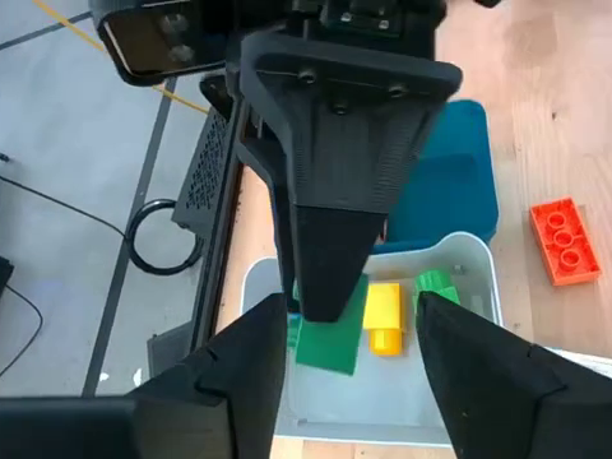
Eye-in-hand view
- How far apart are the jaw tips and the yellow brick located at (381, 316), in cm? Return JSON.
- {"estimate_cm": 23.8}
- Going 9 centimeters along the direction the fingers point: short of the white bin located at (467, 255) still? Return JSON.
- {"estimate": true}
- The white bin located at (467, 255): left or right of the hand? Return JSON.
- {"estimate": "right"}
